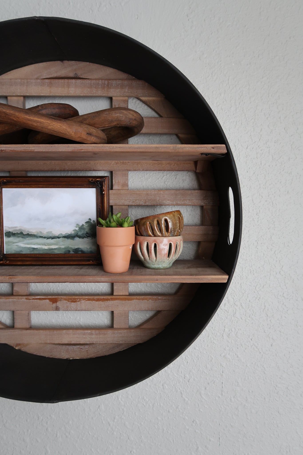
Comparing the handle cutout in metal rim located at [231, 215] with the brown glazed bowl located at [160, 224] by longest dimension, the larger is the handle cutout in metal rim.
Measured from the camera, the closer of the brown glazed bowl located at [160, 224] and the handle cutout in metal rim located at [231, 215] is the brown glazed bowl.
